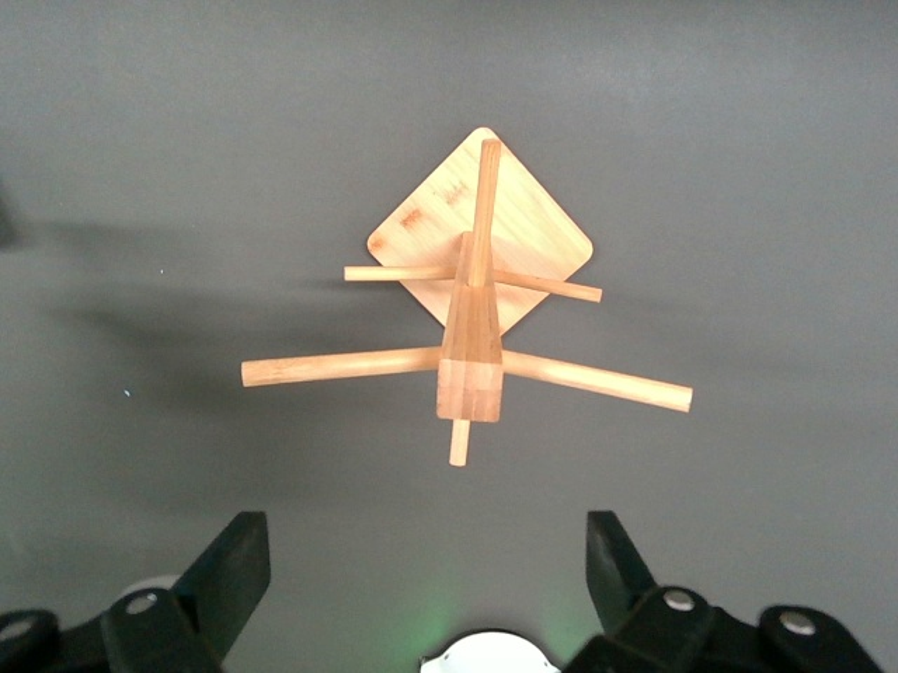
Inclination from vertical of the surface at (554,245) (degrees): 89
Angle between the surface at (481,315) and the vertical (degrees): 2
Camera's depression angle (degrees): 72
